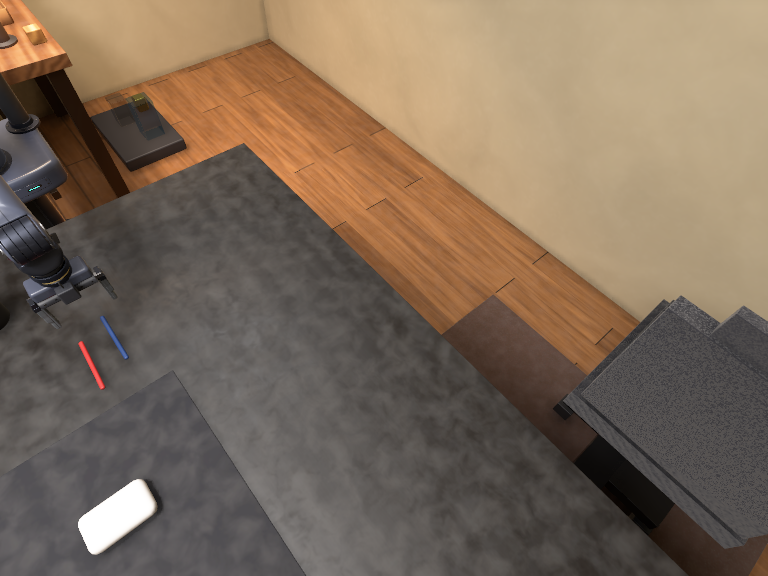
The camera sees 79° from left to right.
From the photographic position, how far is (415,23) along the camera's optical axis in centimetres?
213.0

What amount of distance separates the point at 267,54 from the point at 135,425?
113.50 inches

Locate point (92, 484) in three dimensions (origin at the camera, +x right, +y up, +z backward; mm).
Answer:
(-545, -367, -869)

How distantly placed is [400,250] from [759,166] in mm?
1333

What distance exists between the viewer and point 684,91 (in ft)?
4.691

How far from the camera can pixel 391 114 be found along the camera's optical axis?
8.599 ft

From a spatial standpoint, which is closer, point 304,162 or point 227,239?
point 227,239

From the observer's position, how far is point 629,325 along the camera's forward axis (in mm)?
2014

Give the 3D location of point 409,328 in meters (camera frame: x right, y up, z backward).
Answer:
(0.060, -0.096, -1.100)

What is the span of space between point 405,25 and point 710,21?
130.1cm

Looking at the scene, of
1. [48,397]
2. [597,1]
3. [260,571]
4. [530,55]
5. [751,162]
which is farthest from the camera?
[530,55]

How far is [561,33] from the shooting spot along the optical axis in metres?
1.631

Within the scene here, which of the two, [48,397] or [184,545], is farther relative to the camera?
[48,397]

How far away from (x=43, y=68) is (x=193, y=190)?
2.945 feet

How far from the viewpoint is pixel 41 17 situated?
2351mm

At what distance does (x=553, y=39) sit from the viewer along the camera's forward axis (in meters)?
1.665

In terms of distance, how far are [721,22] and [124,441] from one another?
1803mm

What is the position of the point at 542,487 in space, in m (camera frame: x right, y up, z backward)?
(0.310, -0.390, -0.907)

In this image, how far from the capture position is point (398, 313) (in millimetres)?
1122

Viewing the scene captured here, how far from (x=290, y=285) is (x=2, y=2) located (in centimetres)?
185.3

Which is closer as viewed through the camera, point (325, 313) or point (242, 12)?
point (325, 313)

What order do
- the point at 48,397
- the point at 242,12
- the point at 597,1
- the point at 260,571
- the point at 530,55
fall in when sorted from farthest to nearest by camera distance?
the point at 242,12, the point at 530,55, the point at 597,1, the point at 48,397, the point at 260,571

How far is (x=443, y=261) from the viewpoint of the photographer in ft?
7.123
